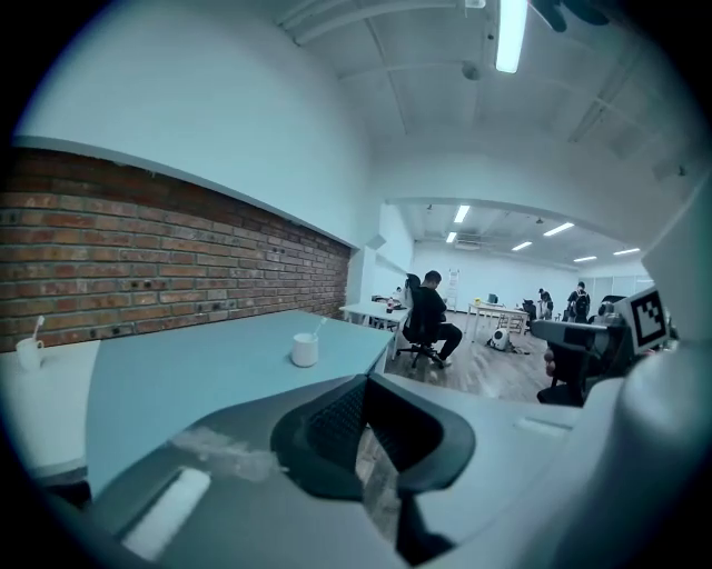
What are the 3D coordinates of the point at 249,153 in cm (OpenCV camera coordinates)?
(-53.2, -66.1, 60.8)

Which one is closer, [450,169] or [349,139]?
[349,139]

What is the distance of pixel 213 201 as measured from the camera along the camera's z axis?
24.11 inches

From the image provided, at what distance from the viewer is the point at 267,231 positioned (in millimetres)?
953

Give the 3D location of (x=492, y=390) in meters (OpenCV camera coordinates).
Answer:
(1.440, 1.105, 1.361)

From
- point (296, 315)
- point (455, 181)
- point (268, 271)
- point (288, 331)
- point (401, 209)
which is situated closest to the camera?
point (288, 331)

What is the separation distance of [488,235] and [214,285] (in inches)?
248.07

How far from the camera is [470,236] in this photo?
4618 mm

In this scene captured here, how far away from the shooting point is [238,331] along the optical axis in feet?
2.23

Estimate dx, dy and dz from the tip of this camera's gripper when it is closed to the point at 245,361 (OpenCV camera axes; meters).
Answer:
(-0.380, 0.188, 0.357)

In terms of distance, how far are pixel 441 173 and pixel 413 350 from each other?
7.518 ft

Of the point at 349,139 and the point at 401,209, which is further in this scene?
the point at 401,209

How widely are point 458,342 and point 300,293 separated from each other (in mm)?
1930

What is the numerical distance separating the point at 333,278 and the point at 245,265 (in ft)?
3.17

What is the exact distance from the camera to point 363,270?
6.466 ft

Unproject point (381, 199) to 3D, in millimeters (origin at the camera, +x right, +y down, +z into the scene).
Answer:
(271, -1071, 1874)

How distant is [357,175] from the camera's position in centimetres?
163.7

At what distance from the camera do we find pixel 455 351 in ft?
7.98

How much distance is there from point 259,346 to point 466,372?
2277mm

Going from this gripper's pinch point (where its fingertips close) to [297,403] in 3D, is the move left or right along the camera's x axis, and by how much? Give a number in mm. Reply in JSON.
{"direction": "left", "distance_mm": 36}

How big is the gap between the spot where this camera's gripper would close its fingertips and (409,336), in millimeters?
2062

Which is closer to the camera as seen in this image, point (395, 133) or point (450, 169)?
point (450, 169)

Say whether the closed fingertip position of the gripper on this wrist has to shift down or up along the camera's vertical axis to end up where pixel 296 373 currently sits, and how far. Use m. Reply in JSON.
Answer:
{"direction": "down", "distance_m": 0.207}

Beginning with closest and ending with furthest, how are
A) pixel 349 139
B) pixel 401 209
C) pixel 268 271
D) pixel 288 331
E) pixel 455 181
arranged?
pixel 288 331
pixel 268 271
pixel 349 139
pixel 455 181
pixel 401 209

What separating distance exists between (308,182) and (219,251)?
0.73 metres

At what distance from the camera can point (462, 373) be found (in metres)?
1.76

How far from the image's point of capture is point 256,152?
2.086 feet
